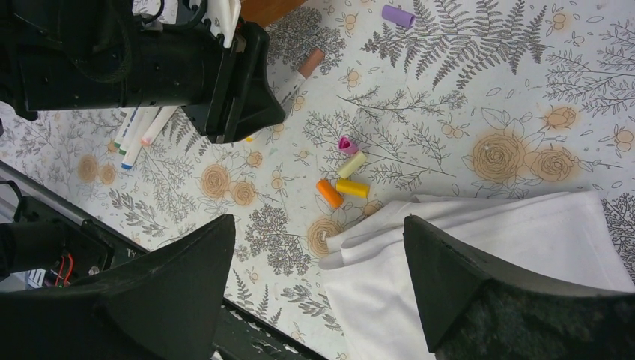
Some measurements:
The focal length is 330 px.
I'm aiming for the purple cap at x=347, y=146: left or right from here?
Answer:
right
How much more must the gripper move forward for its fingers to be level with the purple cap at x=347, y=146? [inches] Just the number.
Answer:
5.3
